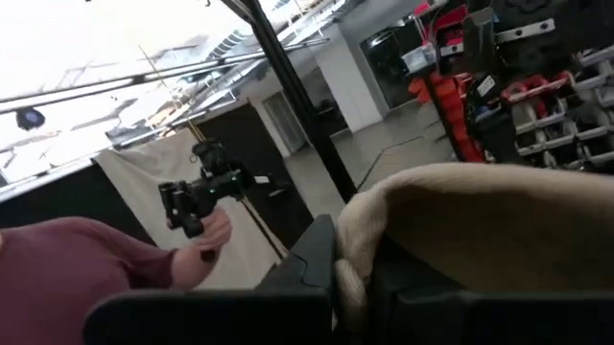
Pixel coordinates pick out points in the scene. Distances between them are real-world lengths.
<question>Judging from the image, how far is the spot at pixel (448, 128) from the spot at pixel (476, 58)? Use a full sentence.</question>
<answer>The distance separating the spot at pixel (448, 128) and the spot at pixel (476, 58) is roughly 2.419 metres.</answer>
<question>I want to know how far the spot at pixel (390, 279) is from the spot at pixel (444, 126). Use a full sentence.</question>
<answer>Taking depth into account, the spot at pixel (390, 279) and the spot at pixel (444, 126) are 2.783 metres apart.</answer>
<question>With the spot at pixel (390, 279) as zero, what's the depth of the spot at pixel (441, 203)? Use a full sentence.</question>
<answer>The spot at pixel (441, 203) sits deeper in the scene than the spot at pixel (390, 279), by 0.028 metres.</answer>
